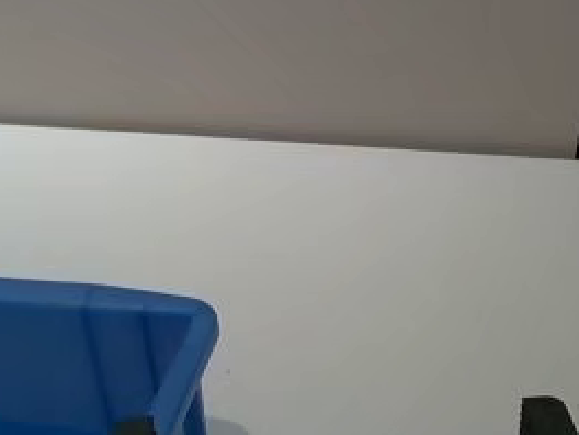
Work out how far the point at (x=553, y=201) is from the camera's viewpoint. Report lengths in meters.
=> approx. 0.493 meters
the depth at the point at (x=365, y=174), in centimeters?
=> approx. 52.5 centimeters
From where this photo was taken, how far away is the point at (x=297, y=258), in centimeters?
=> approx. 46.3 centimeters
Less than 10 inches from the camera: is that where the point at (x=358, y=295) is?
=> nope
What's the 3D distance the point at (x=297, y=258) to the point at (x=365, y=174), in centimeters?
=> approx. 8.9 centimeters
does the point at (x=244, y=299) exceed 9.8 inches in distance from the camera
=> yep
